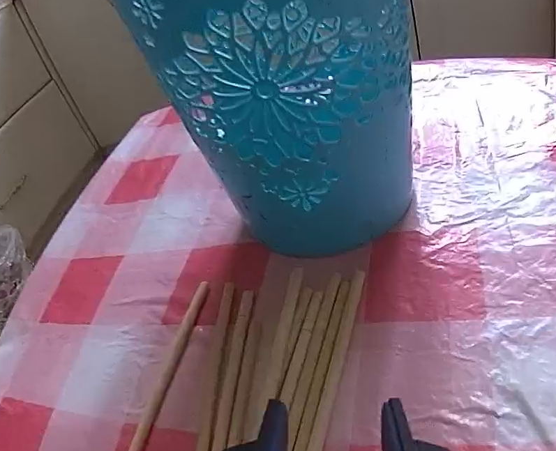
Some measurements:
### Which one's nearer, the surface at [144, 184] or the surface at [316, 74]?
surface at [316, 74]

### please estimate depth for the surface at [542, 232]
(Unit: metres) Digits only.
0.187

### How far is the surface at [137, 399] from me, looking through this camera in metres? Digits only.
0.191

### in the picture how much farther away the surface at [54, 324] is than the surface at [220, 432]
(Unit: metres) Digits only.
0.091

